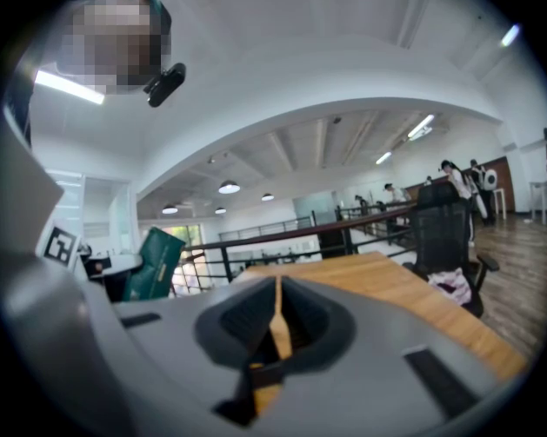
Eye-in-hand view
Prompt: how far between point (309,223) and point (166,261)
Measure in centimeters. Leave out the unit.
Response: 724

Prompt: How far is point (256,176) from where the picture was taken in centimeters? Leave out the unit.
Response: 653

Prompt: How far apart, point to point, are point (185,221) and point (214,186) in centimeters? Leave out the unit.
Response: 233

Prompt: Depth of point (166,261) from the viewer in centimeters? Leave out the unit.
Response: 22

